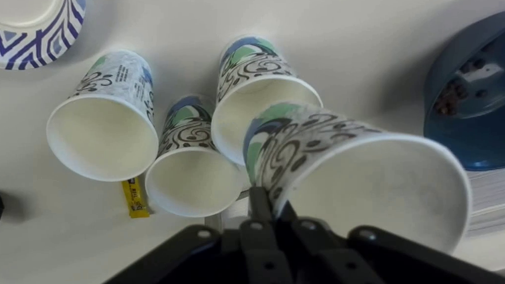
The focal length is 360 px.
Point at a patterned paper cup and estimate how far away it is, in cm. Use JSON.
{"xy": [101, 132], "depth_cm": 31.1}
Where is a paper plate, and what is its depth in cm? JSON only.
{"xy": [13, 43], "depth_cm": 33.5}
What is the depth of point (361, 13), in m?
0.344
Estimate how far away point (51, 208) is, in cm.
51.9
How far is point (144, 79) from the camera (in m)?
0.336
